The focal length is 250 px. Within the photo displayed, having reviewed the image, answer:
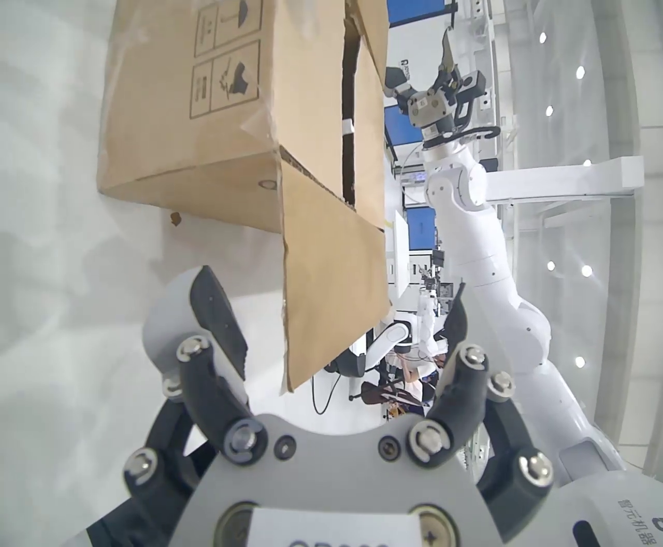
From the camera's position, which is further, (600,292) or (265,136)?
(600,292)

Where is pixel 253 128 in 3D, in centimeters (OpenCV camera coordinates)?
(-4.4, -7.5, 12.5)

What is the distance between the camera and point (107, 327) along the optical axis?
189mm

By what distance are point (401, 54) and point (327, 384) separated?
3.813m

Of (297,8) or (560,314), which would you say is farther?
(560,314)

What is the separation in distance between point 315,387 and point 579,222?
18.564ft

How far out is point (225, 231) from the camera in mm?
301

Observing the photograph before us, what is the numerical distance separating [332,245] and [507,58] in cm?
701.2

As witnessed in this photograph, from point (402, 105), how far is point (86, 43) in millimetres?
426

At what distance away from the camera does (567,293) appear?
484.2cm

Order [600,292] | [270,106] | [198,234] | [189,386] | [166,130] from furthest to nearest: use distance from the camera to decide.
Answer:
[600,292] > [198,234] > [166,130] > [270,106] > [189,386]

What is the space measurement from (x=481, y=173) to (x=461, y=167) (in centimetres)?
4.2

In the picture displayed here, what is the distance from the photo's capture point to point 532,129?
484.9 cm

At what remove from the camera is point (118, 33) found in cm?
16.8

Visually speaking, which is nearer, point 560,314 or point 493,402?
point 493,402

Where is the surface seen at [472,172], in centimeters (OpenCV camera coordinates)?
(23.2, -17.6, 42.1)

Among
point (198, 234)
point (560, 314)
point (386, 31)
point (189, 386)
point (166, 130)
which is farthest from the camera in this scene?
point (560, 314)

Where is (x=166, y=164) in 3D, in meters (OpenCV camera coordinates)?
(-0.106, -0.067, 0.147)

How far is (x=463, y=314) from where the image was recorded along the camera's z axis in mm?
104

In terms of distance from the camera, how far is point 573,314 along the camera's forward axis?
4744 millimetres

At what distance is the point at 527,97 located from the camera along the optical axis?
183.99 inches

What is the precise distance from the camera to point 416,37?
2601mm

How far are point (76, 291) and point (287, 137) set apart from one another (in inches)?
7.46
